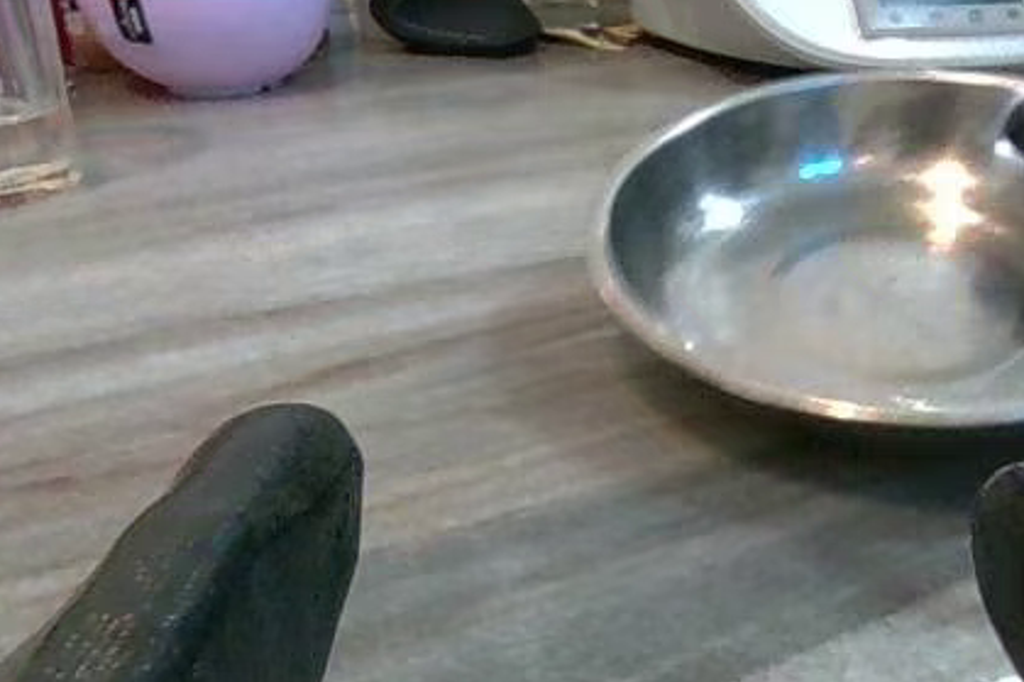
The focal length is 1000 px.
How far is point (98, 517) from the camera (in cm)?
19.6
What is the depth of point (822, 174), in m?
0.303
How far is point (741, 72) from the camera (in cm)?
59.0
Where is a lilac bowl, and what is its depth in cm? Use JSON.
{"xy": [221, 25], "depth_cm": 50.1}
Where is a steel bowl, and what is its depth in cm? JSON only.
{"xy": [834, 245], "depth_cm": 29.1}
